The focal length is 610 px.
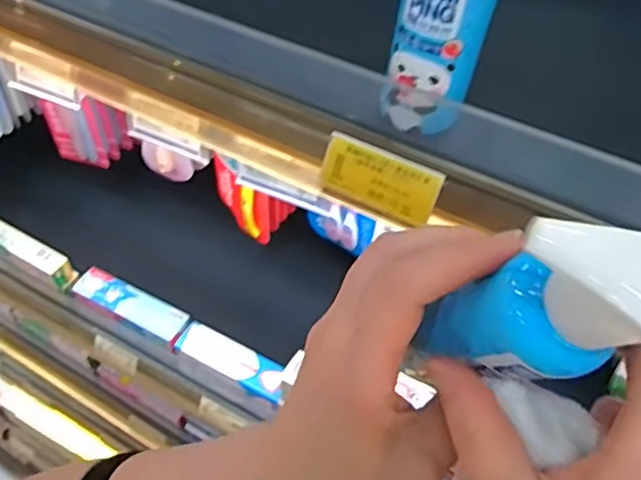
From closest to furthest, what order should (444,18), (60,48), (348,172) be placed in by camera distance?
(444,18) → (348,172) → (60,48)

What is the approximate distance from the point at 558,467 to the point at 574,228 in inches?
3.74

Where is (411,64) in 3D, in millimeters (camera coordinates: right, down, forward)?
(45, -87, 306)

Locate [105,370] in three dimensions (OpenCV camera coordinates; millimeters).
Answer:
(-316, 191, 875)

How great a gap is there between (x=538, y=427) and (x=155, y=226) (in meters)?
0.817

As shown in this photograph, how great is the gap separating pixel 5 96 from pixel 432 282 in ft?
2.546

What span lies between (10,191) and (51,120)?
0.152 m

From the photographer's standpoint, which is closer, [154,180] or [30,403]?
[154,180]

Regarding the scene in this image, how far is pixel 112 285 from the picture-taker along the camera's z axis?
735 mm

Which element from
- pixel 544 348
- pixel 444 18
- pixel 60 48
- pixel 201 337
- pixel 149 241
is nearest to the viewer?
pixel 544 348

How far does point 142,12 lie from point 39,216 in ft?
1.961

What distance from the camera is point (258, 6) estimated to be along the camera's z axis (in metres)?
1.007

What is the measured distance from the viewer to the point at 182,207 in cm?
94.8

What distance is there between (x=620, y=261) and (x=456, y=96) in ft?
0.597

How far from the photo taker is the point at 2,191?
0.866 metres

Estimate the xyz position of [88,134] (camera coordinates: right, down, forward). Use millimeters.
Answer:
(-307, -140, 782)

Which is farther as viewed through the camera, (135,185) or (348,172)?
(135,185)

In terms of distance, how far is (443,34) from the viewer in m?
0.286

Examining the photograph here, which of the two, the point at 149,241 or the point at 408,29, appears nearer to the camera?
the point at 408,29

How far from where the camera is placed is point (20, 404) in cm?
121.1

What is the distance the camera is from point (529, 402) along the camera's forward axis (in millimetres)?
215

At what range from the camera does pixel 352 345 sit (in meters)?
0.213

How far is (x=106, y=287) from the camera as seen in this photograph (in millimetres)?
733
